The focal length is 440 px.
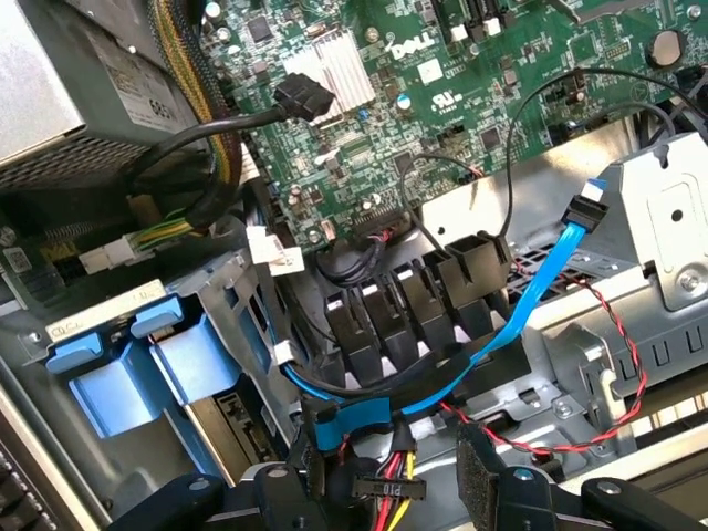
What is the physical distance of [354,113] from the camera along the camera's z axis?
0.272m

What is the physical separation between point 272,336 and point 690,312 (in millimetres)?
221

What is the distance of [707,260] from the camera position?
0.729ft

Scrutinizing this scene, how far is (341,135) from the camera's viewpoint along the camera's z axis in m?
0.274

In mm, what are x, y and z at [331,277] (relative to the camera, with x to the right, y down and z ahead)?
(-14, 4, 284)

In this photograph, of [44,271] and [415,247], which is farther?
[415,247]

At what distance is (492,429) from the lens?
0.224 m

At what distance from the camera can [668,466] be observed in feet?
0.544

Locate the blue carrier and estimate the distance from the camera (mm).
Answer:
(133, 370), 158 mm

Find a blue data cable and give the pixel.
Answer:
[535, 293]

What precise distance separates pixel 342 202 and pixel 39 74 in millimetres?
180

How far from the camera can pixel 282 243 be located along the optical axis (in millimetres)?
240

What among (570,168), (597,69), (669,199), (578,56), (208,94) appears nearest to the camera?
(208,94)

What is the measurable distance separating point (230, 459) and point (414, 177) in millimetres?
196

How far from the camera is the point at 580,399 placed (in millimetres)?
208

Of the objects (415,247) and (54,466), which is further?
(415,247)

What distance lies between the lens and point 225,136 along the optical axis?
0.198 m

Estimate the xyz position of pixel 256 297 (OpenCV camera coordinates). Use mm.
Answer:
(-50, 14, 224)

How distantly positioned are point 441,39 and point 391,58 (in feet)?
0.110
